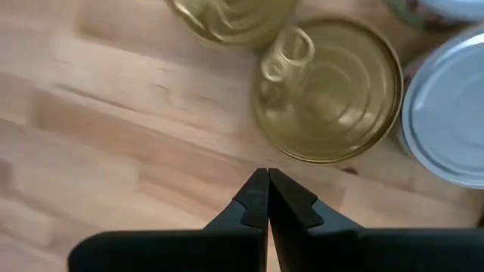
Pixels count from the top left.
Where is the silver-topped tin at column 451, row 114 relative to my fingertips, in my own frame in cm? right by 9.9, up by 2.1 and forward by 3.1
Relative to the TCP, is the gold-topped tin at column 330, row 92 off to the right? yes
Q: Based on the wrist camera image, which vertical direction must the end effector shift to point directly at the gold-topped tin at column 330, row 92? up
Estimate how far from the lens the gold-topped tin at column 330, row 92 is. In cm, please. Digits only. 14.8
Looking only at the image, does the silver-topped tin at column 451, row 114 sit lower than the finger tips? no
